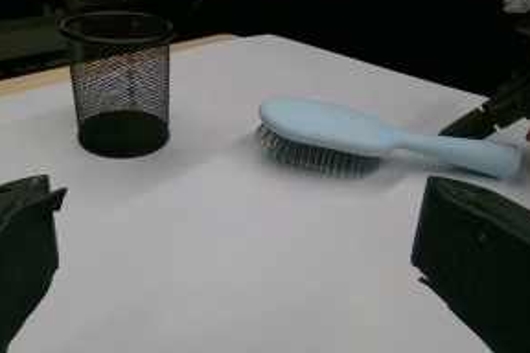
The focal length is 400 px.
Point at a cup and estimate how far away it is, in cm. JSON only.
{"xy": [118, 41], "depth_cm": 28.0}
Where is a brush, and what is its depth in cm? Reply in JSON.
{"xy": [322, 136], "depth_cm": 32.2}
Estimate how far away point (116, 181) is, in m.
0.312
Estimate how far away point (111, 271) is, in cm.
23.7
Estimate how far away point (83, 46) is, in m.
0.286
